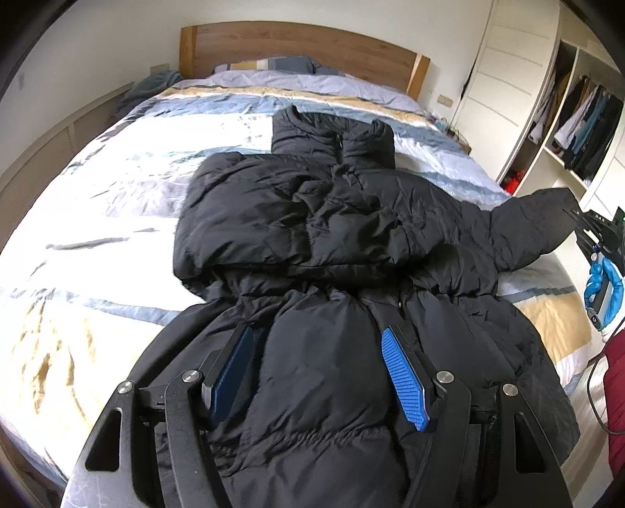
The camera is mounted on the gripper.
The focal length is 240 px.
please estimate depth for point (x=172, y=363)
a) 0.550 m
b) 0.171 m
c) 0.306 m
b) 0.171 m
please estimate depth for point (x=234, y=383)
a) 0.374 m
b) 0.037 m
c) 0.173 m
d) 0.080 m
d) 0.080 m
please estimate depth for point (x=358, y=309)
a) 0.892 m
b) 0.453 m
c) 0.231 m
c) 0.231 m
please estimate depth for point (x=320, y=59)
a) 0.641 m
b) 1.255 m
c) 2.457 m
b) 1.255 m
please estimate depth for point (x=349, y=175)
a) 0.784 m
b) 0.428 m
b) 0.428 m
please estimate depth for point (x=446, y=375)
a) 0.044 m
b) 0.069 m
b) 0.069 m
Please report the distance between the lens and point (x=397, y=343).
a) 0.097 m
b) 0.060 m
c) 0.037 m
a) 0.097 m
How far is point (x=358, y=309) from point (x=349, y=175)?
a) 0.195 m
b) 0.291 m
b) 0.291 m
